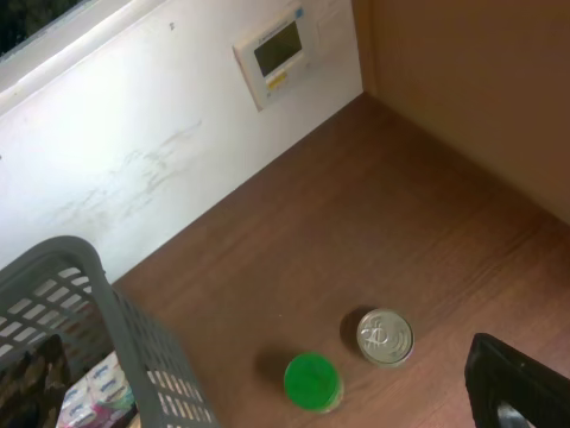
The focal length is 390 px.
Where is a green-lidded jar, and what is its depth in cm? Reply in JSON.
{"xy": [314, 385], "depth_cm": 47.1}
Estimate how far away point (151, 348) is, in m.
0.428
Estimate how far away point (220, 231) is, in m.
0.724
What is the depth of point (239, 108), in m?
0.637
